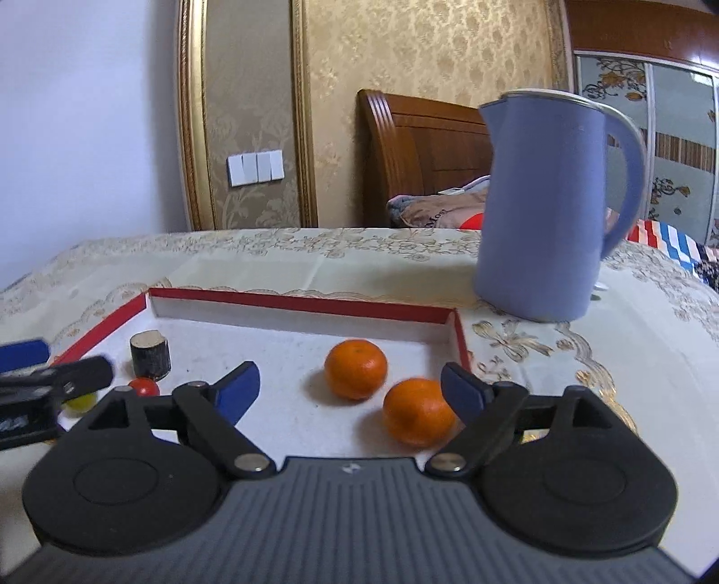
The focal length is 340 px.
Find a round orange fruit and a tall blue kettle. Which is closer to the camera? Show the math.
Round orange fruit: pixel (355, 365), depth ≈ 21.2 cm
Tall blue kettle: pixel (545, 242), depth ≈ 28.2 cm
Compare the depths: 21.2 < 28.2
Answer: round orange fruit
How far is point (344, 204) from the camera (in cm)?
119.8
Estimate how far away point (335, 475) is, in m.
0.054
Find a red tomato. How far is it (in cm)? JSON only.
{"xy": [146, 388], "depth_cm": 20.0}
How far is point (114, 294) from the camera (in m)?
0.389
